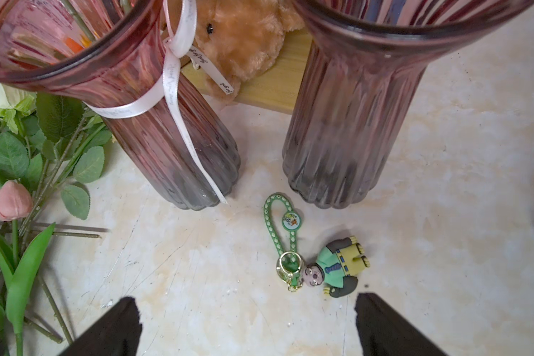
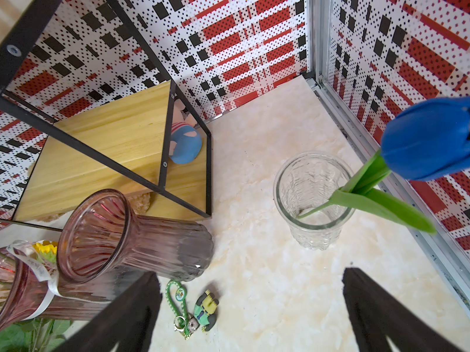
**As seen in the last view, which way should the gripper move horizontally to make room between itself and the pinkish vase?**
Right

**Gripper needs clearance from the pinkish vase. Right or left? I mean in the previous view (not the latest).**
Left

